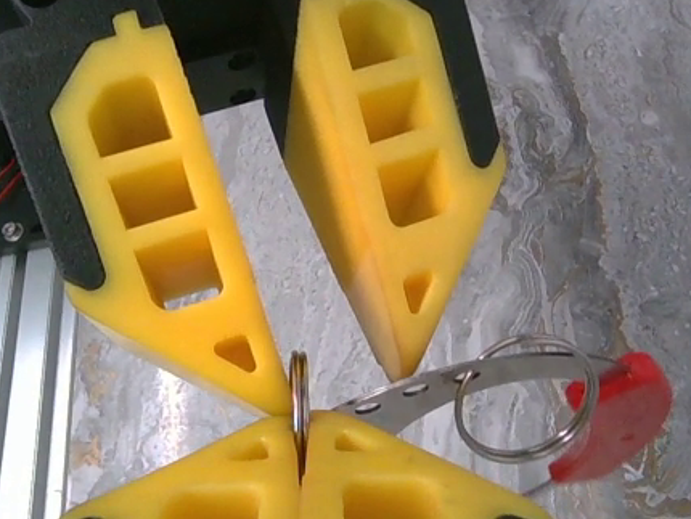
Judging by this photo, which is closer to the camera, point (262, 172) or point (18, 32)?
point (18, 32)

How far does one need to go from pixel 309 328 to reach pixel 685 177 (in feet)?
0.751

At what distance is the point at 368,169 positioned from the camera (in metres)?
0.097

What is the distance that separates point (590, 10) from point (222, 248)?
1.387 ft

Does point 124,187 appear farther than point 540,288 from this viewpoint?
No

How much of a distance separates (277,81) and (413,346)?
2.46 inches

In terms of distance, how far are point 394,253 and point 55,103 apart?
55 millimetres

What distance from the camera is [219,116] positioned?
433 mm

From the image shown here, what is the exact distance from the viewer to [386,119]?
10.3 centimetres

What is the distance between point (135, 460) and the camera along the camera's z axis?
334mm

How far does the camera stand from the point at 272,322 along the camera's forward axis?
0.359 metres

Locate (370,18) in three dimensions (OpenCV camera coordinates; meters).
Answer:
(0.004, -0.039, 0.099)

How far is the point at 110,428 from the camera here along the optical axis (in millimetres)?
343

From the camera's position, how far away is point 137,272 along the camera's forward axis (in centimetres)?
8.8

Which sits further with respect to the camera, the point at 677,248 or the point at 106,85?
the point at 677,248

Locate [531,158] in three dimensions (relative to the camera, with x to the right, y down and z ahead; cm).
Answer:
(11.1, -6.2, 38.5)

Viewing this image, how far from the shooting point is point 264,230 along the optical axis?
38.6 centimetres

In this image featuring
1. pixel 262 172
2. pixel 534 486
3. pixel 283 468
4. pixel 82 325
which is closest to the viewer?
pixel 283 468

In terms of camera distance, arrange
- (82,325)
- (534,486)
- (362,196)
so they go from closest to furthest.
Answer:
(362,196)
(534,486)
(82,325)

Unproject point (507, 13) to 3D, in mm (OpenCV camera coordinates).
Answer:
(114, -174, 440)

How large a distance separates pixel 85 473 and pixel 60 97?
0.990 ft

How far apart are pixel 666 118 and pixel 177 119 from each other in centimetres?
37.2

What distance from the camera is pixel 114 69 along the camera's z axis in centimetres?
8.7
